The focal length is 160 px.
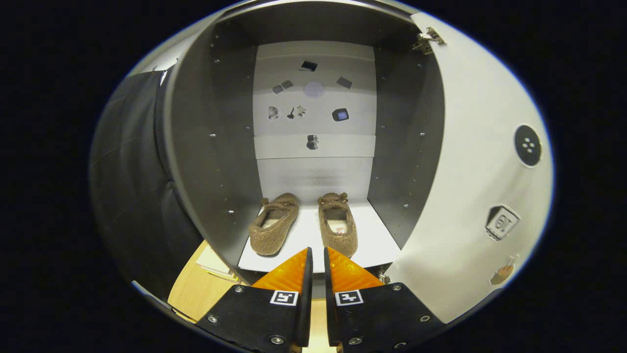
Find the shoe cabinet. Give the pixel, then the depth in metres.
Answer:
[205,147], 0.194 metres

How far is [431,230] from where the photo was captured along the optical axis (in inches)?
7.30

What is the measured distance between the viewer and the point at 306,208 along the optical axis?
1.537 ft

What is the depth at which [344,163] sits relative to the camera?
0.46 metres

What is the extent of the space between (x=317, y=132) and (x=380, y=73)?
26.7cm

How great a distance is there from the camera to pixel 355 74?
344 mm

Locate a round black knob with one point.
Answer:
[528, 144]

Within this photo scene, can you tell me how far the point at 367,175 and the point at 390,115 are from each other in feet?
0.73

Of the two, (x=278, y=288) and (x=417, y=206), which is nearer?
(x=278, y=288)

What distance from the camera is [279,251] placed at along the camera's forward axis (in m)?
0.30

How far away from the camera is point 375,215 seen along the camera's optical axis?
422mm

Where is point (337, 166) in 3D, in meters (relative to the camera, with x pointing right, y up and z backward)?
(0.058, 0.055, -0.460)

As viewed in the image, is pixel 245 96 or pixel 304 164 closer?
pixel 245 96

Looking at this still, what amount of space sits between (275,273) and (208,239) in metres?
0.17

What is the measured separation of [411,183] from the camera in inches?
10.16

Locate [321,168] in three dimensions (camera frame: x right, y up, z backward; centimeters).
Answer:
(1.1, 4.8, -45.9)

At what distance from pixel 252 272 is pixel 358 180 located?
1.397ft

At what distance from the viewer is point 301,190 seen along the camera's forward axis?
48.5 cm

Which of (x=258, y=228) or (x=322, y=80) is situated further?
(x=322, y=80)
